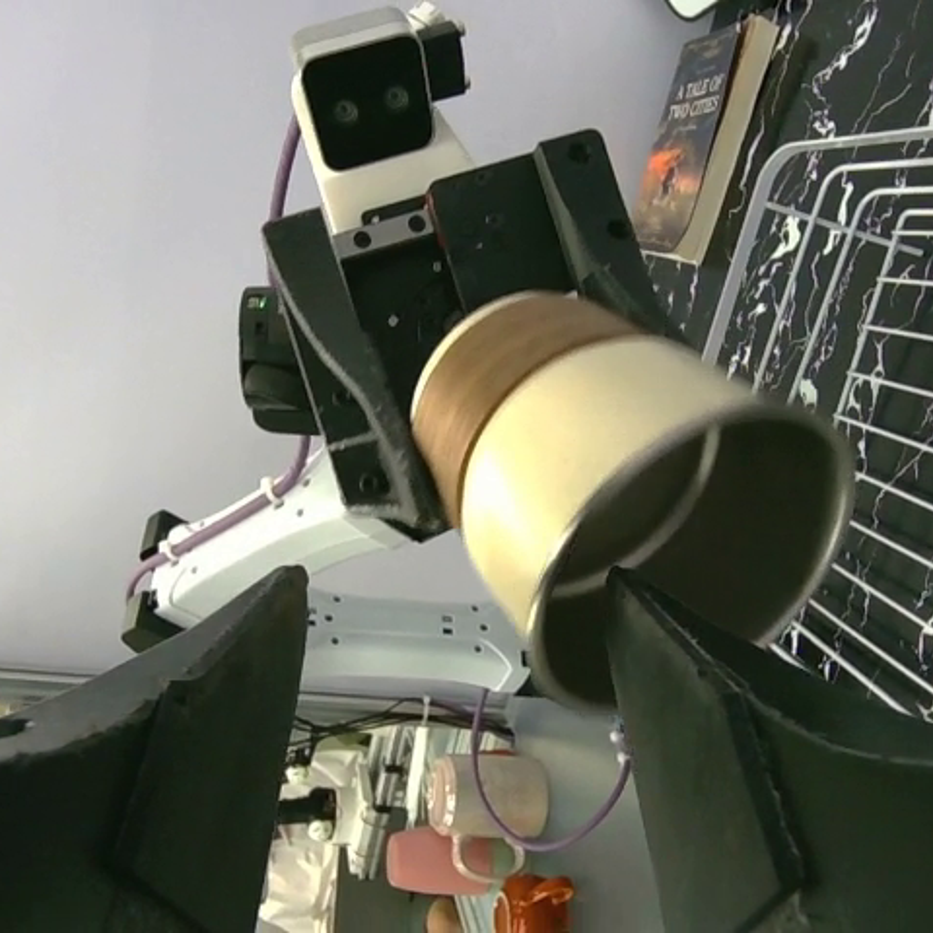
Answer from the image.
| est. length of the cup at column 428, row 863 | 14.9 cm |
| the cup at column 428, row 863 depth (from camera) | 84.2 cm |
